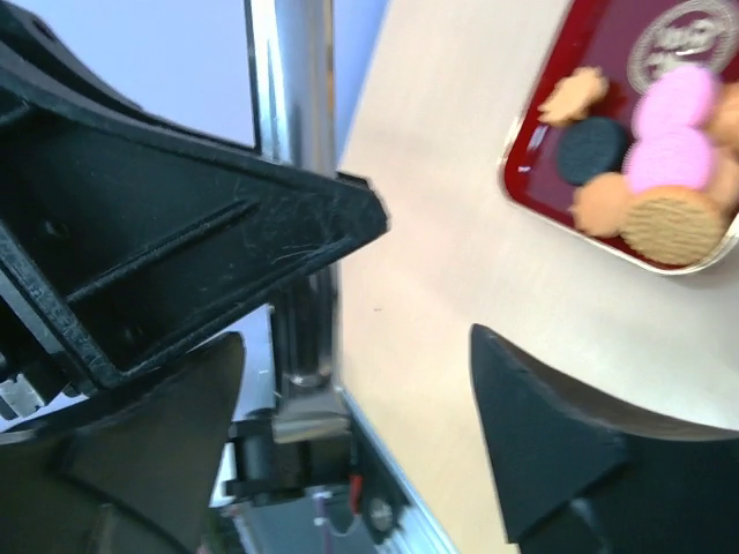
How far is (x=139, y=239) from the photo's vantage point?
113 mm

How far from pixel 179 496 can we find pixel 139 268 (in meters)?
0.055

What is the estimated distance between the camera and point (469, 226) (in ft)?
1.301

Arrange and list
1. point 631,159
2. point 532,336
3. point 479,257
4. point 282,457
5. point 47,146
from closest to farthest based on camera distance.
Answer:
point 47,146 < point 631,159 < point 532,336 < point 479,257 < point 282,457

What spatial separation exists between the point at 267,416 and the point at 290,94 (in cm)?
38.9

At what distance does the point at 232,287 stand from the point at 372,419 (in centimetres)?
40.4

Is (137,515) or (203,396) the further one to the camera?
(203,396)

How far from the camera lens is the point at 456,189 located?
414 mm

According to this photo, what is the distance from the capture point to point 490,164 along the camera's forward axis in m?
0.383

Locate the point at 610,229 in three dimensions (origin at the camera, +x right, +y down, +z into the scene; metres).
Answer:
(0.141, -0.030, 0.268)

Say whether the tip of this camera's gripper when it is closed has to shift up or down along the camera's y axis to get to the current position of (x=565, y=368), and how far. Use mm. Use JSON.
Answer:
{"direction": "down", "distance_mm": 41}

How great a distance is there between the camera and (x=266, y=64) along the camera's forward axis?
116 millimetres

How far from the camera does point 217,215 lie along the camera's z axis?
11.5cm

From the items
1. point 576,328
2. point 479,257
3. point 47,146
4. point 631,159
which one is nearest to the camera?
point 47,146

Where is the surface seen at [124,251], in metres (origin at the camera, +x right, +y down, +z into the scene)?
(-0.062, -0.007, 0.113)

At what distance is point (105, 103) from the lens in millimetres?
128

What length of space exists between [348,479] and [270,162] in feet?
1.489

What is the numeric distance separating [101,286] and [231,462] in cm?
35.4

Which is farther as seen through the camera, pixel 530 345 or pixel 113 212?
pixel 530 345

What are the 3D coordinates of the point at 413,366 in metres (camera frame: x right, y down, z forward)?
(0.041, 0.083, 0.442)

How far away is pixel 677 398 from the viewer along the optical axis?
0.250m

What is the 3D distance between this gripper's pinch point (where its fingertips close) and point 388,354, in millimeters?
335

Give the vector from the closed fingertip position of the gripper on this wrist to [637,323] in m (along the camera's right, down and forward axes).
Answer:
(0.165, 0.007, 0.123)

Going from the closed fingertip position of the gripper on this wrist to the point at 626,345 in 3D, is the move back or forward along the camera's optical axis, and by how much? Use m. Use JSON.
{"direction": "forward", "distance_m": 0.127}

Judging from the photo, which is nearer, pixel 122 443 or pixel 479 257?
pixel 122 443

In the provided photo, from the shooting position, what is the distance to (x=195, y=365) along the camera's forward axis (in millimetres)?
109

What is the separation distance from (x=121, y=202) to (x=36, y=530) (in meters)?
0.074
